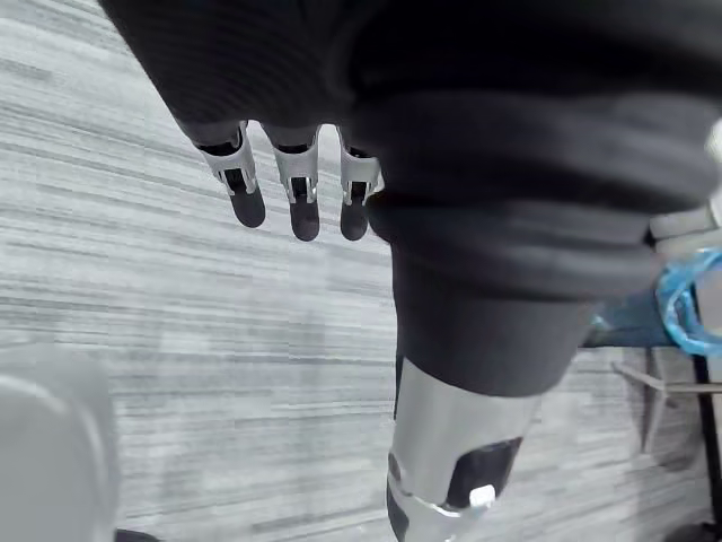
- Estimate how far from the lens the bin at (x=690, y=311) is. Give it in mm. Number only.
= 934
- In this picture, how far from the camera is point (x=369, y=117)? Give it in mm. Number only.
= 63
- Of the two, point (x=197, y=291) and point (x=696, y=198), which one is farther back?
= point (x=197, y=291)
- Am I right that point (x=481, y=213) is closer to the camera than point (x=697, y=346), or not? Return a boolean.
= True
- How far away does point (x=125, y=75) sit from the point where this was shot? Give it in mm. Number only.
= 562
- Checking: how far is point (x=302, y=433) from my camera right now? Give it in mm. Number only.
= 619
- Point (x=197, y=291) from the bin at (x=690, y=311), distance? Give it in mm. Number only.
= 1223
